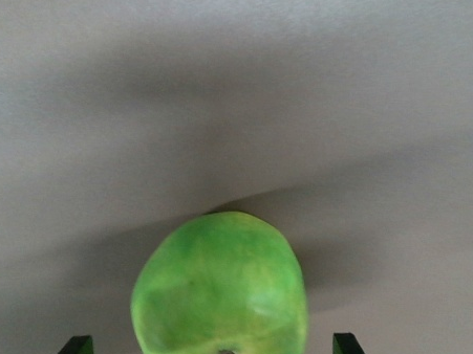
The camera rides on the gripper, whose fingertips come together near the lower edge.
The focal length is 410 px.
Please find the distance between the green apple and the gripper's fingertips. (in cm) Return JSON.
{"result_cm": 1.5}

